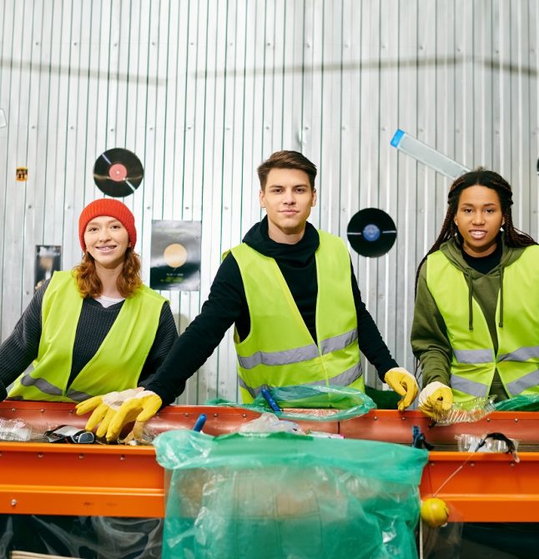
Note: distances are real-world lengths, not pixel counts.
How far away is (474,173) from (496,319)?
0.58m

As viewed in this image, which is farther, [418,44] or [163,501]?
[418,44]

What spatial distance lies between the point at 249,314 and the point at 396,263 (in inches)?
66.0

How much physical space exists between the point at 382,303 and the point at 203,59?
185 cm

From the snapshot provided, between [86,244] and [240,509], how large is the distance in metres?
1.59

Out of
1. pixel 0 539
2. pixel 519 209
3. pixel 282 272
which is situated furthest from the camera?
pixel 519 209

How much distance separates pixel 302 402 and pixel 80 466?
79 cm

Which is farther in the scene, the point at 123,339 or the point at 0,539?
the point at 123,339

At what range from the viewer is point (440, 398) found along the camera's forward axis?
182 centimetres

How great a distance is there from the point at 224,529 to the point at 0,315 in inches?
114

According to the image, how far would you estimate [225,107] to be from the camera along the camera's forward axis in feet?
11.7

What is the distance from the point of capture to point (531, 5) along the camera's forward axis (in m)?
3.60

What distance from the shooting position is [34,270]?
350 cm

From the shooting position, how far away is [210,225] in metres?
3.54

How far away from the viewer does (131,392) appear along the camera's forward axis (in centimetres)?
179

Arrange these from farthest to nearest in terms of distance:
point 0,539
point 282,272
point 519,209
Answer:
point 519,209, point 282,272, point 0,539

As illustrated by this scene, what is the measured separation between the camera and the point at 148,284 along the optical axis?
11.6ft

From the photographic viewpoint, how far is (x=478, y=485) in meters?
1.24

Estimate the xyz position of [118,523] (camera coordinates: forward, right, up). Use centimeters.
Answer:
(121, -31, -51)

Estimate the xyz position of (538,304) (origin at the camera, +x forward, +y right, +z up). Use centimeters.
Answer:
(217, 100, -9)

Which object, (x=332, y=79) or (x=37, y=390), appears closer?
(x=37, y=390)

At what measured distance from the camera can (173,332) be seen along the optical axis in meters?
2.38

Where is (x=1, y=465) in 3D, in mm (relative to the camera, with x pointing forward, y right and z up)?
(1246, -573, -398)
